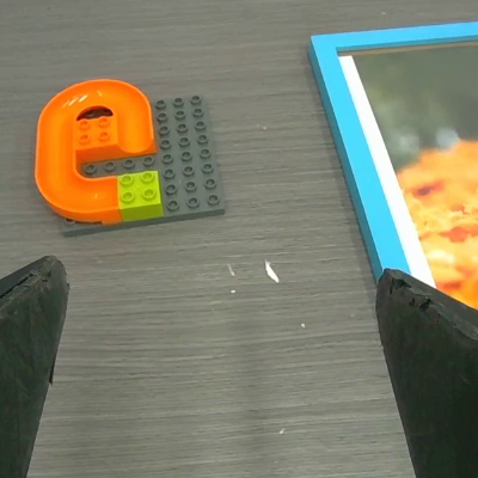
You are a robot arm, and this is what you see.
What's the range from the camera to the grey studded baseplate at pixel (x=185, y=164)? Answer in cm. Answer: 43.4 centimetres.
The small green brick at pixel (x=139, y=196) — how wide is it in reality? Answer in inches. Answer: 1.3 inches.
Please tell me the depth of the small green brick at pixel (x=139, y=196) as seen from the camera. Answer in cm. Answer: 39.1 centimetres.
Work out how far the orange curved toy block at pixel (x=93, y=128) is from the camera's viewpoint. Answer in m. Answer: 0.430 metres.
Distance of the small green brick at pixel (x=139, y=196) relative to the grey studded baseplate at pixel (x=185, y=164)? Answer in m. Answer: 0.060 metres.
